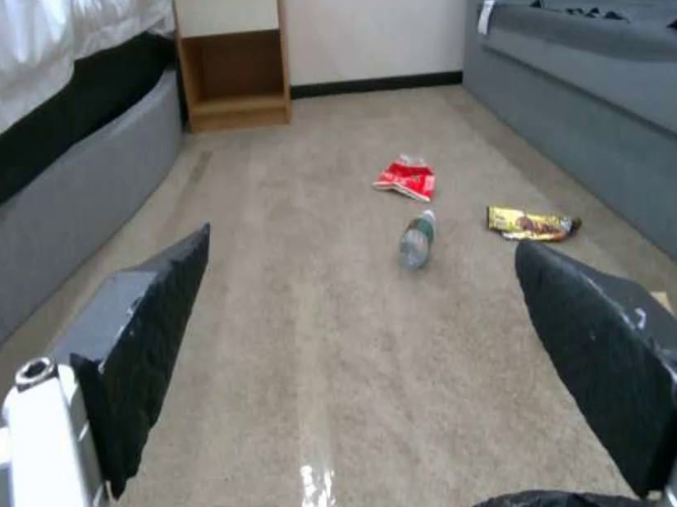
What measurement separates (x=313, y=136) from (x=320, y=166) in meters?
0.252

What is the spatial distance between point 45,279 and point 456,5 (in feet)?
5.824

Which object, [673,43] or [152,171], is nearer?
[673,43]

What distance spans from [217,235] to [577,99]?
96.4 cm

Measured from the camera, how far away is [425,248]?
2.637ft

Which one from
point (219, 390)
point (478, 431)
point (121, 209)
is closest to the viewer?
point (478, 431)

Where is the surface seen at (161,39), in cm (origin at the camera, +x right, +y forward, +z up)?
(-64.5, 144.2, 58.5)

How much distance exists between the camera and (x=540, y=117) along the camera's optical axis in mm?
1249

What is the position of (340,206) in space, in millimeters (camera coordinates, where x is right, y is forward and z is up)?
(6, 1068, 95)

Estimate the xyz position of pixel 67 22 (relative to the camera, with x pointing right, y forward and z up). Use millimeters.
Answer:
(-524, 760, 335)

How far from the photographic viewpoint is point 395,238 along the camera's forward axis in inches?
36.84

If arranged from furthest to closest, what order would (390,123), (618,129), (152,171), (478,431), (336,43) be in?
(336,43) > (390,123) > (152,171) > (618,129) > (478,431)

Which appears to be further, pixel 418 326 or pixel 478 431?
pixel 418 326

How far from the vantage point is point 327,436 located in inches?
22.06

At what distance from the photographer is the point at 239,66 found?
1.772m

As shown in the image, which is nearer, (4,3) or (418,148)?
(4,3)

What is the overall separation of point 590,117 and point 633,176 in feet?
0.586

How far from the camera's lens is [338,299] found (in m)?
0.781

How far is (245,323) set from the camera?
740 mm

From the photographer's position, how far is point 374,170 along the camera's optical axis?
123.3 centimetres

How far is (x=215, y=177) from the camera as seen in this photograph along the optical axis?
1.249 meters

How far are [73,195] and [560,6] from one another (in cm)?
131.9

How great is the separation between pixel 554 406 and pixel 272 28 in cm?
134.1
